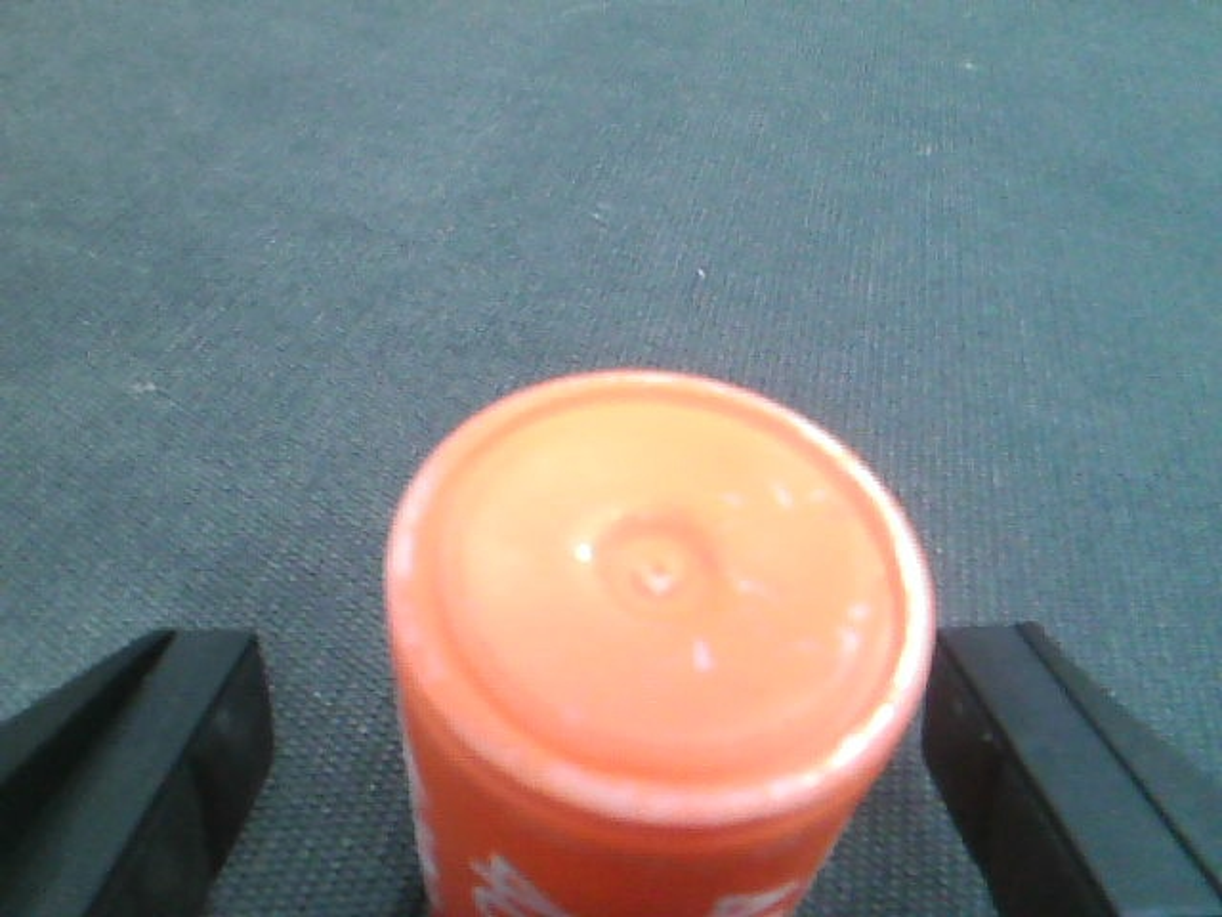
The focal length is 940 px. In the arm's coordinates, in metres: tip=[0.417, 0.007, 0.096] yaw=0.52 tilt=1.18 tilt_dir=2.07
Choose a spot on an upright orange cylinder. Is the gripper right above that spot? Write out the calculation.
Upright orange cylinder: at (659, 595)
Spot straight below the gripper: (597, 654)
Gap right in the image ≈ 0.002 m
Gap up in the image ≈ -0.021 m (measured in the arm's xy plane; from this camera angle, the point appears above the landing spot)
Image right, in the arm's axes = (cos(yaw), sin(yaw)) = (cos(0.52), sin(0.52)) = (0.868, 0.497)
Image up, in the arm's axes = (-sin(yaw), cos(yaw)) = (-0.497, 0.868)
Move = gap right × image right + gap up × image up = 0.002 × (0.868, 0.497) + (-0.021) × (-0.497, 0.868) = (0.012, -0.017) m
Target = tip + move = (0.417, 0.007) + (0.012, -0.017) = (0.429, -0.010) m
Distance to move = √(0.012² + (-0.017)²) = 0.021 m
Lined up (within 0.02 m)? 0.021 ≥ 0.02, so no
